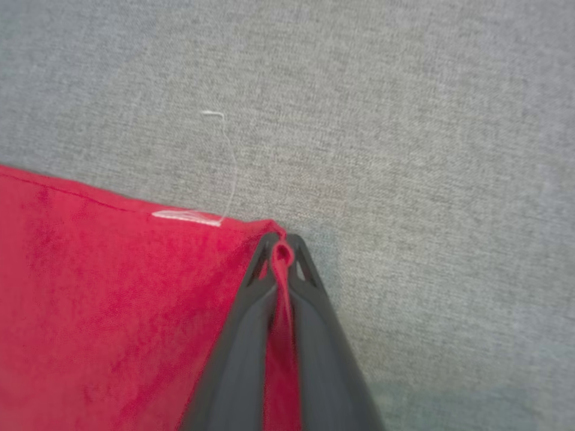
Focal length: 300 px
Is the surface at column 121, row 24 nearer than 7.6 centimeters to the camera or not? Yes or no? no
From this vantage point, how far off is the surface at column 383, row 327? Answer in centimetres. Approximately 11 centimeters.
Looking at this photo, what's the depth of the surface at column 70, row 111? Answer in centimetres. The camera is 12 centimeters from the surface at column 70, row 111.
depth from camera for the surface at column 351, row 310
Answer in centimetres. It's roughly 11 centimeters from the lens.
How far is the surface at column 180, row 295 from me, looking through this camera? Answer in centimetres. 11 centimeters or so.
